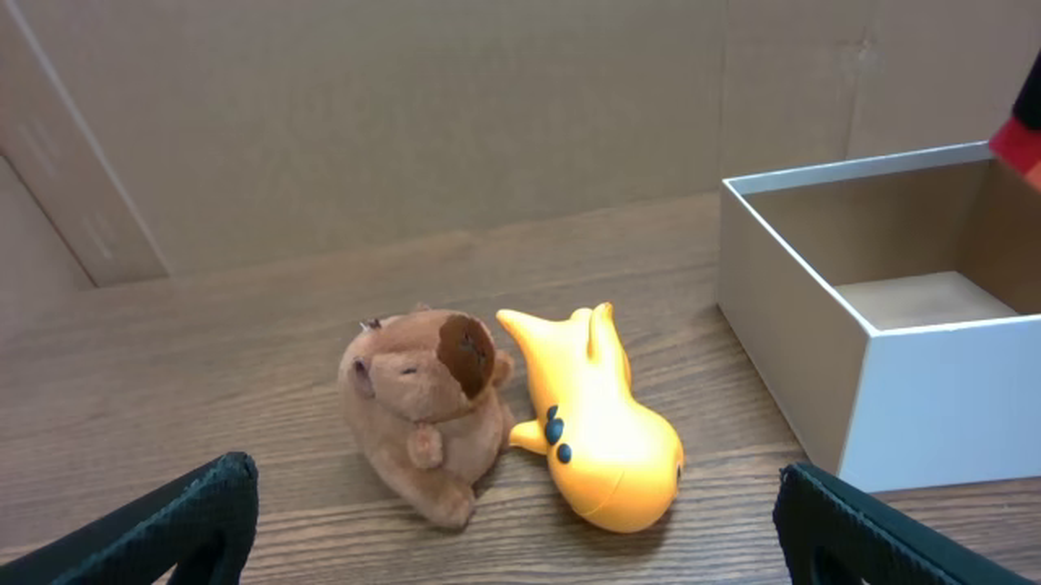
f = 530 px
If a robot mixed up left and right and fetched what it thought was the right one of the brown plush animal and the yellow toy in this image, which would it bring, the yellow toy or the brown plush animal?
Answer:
The brown plush animal
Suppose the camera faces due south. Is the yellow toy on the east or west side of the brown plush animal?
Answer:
West
